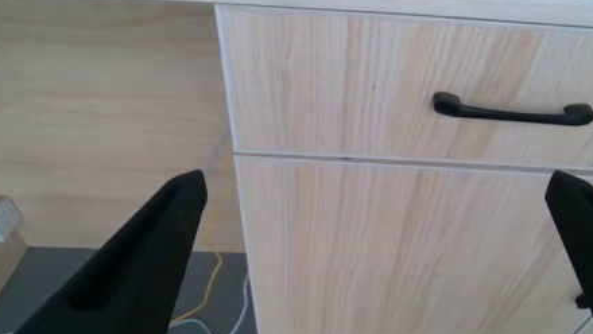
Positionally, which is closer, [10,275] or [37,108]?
[37,108]

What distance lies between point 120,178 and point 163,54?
15.39 inches

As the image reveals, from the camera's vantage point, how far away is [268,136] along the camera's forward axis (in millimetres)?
366

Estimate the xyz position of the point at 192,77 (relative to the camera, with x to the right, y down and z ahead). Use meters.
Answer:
(-0.204, -0.177, 0.968)

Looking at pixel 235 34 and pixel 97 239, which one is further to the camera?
pixel 97 239

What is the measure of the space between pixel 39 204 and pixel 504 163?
125.1cm

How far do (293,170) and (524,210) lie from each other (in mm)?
218

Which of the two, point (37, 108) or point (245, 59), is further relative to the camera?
point (37, 108)

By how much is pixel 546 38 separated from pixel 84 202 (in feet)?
4.002

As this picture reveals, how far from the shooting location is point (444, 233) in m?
0.433

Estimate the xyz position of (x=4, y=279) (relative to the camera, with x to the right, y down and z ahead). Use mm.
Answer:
(-771, 306, 1306)

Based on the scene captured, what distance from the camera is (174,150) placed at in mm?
1105

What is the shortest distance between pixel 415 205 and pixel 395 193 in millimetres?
26

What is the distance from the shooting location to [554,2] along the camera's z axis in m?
0.276

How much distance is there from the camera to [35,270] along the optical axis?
1346 mm

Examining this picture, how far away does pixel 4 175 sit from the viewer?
122.3 cm

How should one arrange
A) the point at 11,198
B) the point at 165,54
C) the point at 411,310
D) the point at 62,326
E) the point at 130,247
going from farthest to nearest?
1. the point at 11,198
2. the point at 165,54
3. the point at 411,310
4. the point at 130,247
5. the point at 62,326

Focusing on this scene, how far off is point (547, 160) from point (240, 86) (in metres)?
0.253

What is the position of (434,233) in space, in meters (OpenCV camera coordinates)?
(0.137, 0.066, 0.434)

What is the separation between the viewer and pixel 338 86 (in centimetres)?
33.0

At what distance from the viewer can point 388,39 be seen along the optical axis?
30.2 cm

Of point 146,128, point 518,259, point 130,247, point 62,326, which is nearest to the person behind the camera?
point 62,326

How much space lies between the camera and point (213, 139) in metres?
1.070
